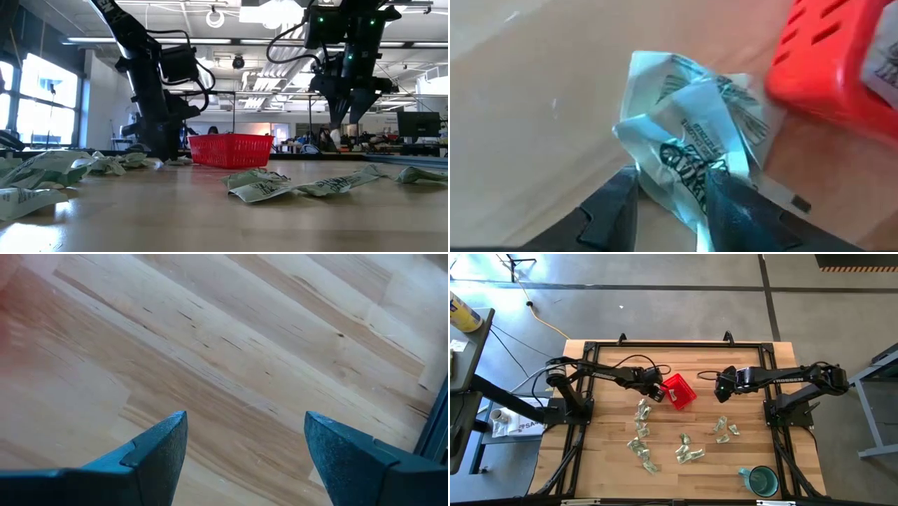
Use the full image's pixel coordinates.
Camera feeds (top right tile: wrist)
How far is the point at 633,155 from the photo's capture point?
9.8cm

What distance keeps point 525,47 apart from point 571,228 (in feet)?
0.202

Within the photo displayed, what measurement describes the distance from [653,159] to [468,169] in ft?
0.189

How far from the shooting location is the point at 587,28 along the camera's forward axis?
10.1 cm

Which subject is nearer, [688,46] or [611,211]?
[611,211]

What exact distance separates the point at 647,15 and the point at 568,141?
49 mm

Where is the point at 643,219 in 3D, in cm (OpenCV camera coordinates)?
(-1.1, 3.2, 10.8)

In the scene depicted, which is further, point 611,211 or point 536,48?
point 536,48

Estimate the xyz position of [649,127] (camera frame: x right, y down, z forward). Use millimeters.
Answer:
(-8, 1, 97)

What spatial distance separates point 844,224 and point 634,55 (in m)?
0.101

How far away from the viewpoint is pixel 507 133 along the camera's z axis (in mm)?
96

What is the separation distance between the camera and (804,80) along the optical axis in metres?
0.078

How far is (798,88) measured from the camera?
8.2 centimetres

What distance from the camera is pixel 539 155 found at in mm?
99

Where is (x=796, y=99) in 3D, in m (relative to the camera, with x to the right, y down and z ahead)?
(0.033, -0.007, 0.091)

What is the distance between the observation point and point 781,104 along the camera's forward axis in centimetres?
11.7

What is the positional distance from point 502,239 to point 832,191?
11.7cm

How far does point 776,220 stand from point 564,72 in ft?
0.242

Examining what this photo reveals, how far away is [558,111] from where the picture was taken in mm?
100

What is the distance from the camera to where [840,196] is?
12.6cm

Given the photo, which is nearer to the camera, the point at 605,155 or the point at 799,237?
the point at 799,237
